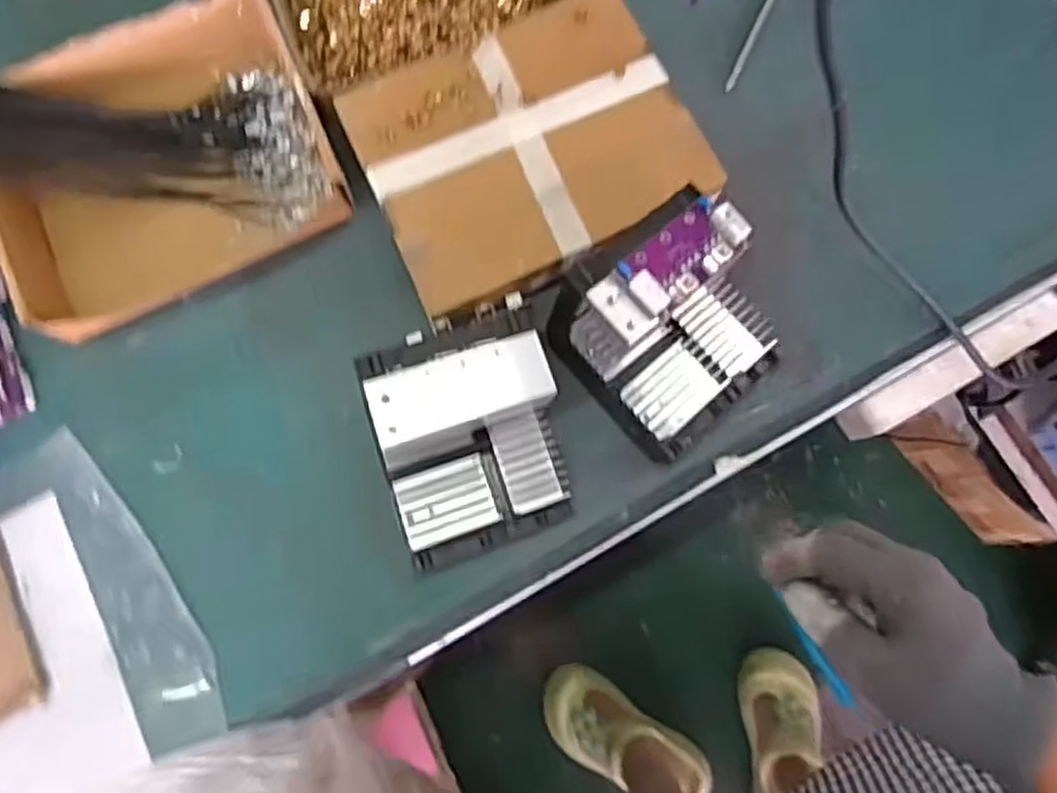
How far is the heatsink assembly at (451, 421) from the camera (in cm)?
46.1
